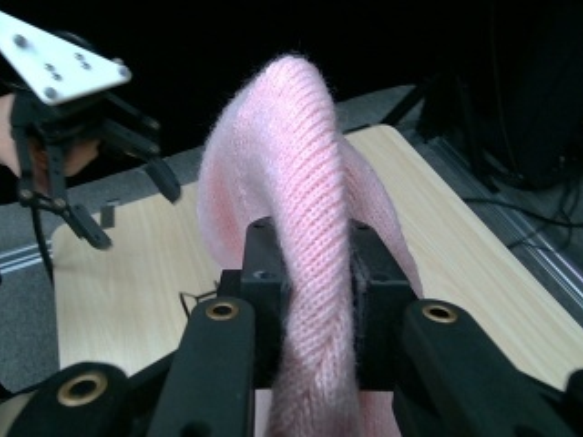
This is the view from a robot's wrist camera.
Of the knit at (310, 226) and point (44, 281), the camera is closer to the knit at (310, 226).
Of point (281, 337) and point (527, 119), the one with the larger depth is point (527, 119).
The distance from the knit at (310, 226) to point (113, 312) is 0.49 m.
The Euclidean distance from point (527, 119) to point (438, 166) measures 0.34 m.
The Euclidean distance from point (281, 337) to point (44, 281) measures 1.45 m.
